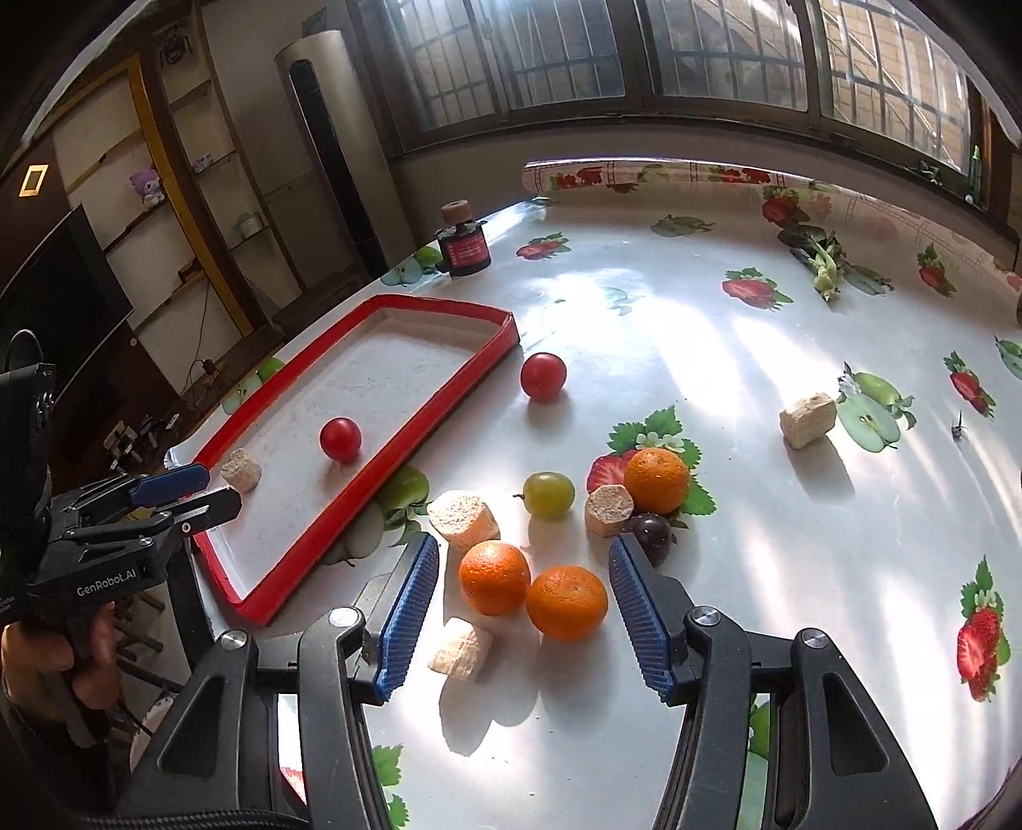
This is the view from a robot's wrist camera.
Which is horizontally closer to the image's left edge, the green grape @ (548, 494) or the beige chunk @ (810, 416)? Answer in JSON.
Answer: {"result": "the green grape"}
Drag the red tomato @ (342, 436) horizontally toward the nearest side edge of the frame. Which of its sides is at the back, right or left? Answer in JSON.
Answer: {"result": "right"}
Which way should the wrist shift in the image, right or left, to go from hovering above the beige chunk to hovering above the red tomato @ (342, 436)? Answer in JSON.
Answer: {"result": "left"}
